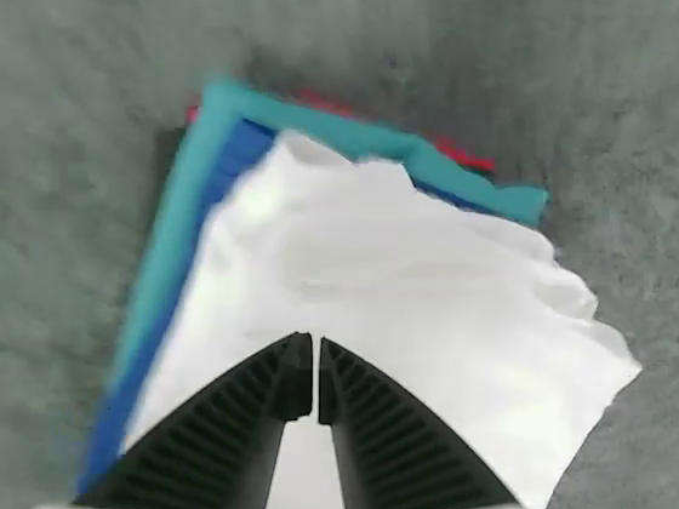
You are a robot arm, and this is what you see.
As for the blue shirt near column 228, row 165 and pixel column 554, row 51, the farther away is pixel column 554, row 51.
The distance between the lens and the teal shirt near column 176, row 229 is 0.20 metres.
Behind pixel column 274, row 360, at a greater camera distance, sits pixel column 38, row 76, by 0.11 metres.
Depth-wise, of pixel column 133, row 367 and pixel column 43, row 176, the nearer is pixel column 133, row 367.
